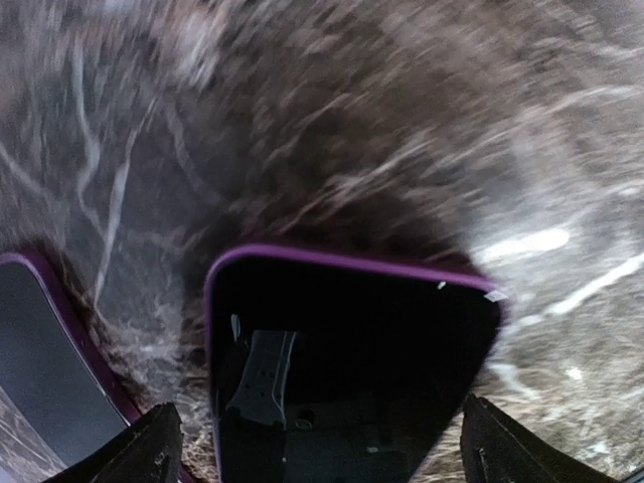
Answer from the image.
camera to the point at (214, 423) longer than camera to the point at (505, 126)?
a: Yes b: No
-> a: Yes
For the point at (488, 167) and the point at (300, 449), which is farther from the camera?
a: the point at (300, 449) b: the point at (488, 167)
-> a: the point at (300, 449)
Depth of the point at (511, 336) from the viewer?
a: 0.087 m b: 0.055 m
-> a: 0.087 m
Where along the depth axis is the point at (326, 204), counting from the camera?
a: 0.161 m b: 0.074 m
-> b: 0.074 m
Give me the depth of the point at (481, 281).
a: 0.079 m b: 0.021 m c: 0.011 m d: 0.041 m
-> a: 0.079 m
From the point at (481, 281), how far is the point at (488, 167)?
a: 0.043 m b: 0.028 m
-> b: 0.028 m
